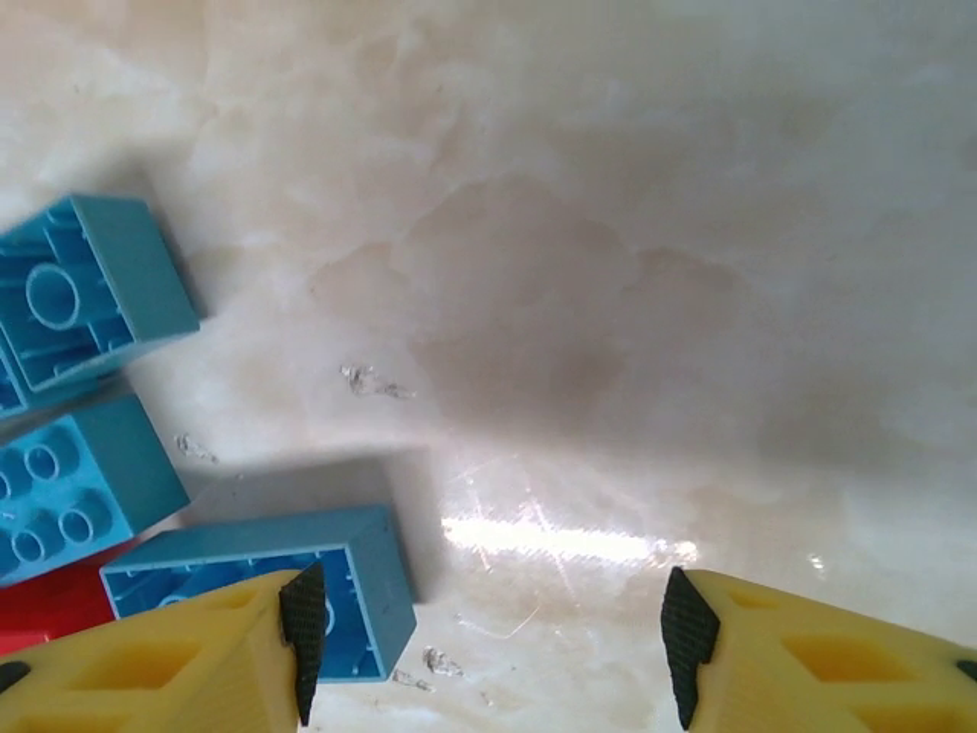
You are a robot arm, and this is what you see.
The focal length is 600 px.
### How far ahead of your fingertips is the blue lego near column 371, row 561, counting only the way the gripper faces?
Approx. 3 cm.

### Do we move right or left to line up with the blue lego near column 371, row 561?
Left, I think.

